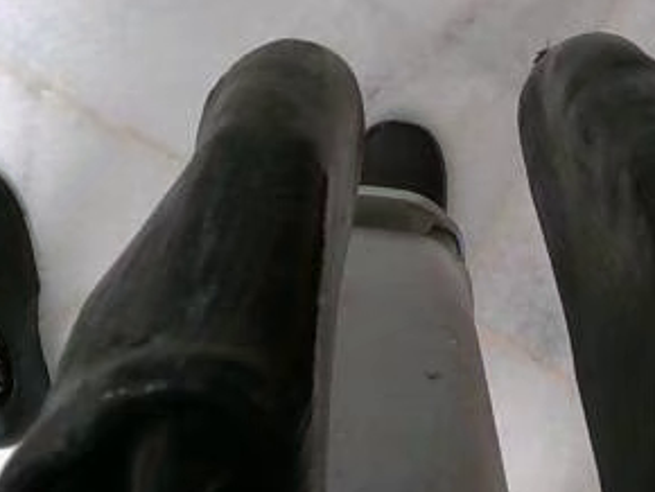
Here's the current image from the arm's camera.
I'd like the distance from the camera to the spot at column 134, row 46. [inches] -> 23.9 inches from the camera.
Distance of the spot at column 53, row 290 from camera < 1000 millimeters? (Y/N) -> Y
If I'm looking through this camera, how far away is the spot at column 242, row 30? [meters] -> It's about 0.598 meters away.
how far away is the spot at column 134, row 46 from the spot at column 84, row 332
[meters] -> Around 0.555 meters, point to point.
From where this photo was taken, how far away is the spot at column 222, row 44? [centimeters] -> Estimated at 60.0 centimeters.
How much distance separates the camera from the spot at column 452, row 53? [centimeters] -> 58.8 centimeters or so.
